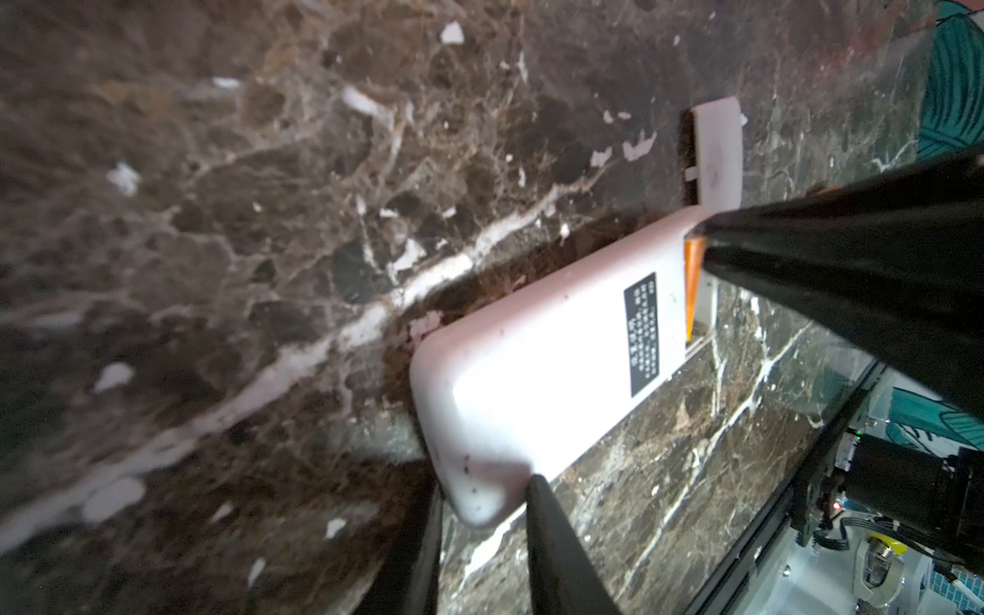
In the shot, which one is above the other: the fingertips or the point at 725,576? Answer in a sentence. The fingertips appear above the point at 725,576 in the shot.
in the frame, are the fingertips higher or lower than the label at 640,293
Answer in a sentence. In the frame, the fingertips appear lower than the label at 640,293.
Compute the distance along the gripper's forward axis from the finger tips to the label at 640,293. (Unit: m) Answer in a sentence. In the pointing direction, the distance still to close between the jaws and the label at 640,293 is 0.036 metres.
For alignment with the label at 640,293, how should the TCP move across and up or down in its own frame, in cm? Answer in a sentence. To line the gripper up with the label at 640,293 in its own frame, it should move 5.2 centimetres right and 4.0 centimetres up.
